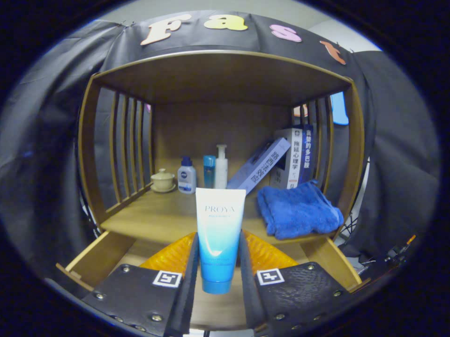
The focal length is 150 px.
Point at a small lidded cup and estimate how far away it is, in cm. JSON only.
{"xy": [162, 180], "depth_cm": 48.2}
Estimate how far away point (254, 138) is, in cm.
54.5
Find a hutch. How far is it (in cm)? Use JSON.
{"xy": [221, 75], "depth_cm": 28.0}
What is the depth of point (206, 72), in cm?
26.7
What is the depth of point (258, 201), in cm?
37.6
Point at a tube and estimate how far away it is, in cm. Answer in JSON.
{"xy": [219, 234], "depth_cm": 12.0}
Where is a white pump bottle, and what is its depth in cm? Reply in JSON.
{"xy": [221, 166], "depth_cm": 50.2}
